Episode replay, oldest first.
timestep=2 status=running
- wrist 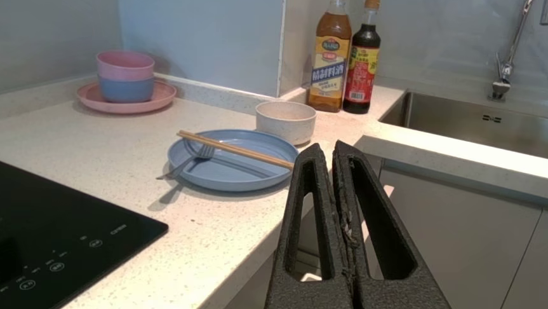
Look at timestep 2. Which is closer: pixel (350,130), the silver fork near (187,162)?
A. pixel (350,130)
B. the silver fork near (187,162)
B. the silver fork near (187,162)
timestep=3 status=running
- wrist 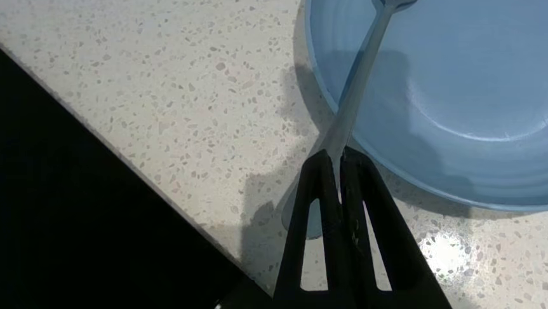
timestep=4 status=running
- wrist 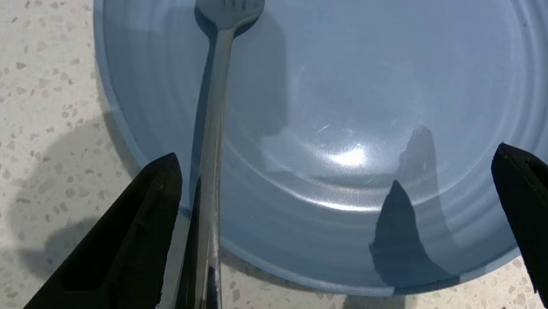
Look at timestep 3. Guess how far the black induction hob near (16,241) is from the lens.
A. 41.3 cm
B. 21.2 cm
B. 21.2 cm
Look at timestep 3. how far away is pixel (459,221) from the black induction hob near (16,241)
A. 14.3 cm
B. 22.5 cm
B. 22.5 cm
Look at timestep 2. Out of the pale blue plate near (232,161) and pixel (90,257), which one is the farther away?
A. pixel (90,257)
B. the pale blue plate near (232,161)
B. the pale blue plate near (232,161)
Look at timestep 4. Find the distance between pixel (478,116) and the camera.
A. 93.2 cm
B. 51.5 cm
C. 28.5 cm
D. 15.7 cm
D. 15.7 cm
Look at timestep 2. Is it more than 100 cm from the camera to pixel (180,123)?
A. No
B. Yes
A. No
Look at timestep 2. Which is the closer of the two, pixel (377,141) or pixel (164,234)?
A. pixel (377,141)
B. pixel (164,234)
B. pixel (164,234)
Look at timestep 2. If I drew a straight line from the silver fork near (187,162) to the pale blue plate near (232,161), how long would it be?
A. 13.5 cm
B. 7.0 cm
B. 7.0 cm
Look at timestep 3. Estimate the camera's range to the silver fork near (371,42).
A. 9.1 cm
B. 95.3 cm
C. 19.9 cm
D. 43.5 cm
C. 19.9 cm
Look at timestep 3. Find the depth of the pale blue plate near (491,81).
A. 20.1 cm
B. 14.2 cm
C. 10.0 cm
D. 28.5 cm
A. 20.1 cm
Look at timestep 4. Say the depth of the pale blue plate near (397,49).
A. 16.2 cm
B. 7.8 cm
A. 16.2 cm
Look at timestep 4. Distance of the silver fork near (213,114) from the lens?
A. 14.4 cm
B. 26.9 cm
A. 14.4 cm
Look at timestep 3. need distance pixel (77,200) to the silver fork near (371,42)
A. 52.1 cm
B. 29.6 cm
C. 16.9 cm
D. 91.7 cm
C. 16.9 cm
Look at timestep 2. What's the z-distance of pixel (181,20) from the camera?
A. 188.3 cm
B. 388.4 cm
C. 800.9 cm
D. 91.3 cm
D. 91.3 cm
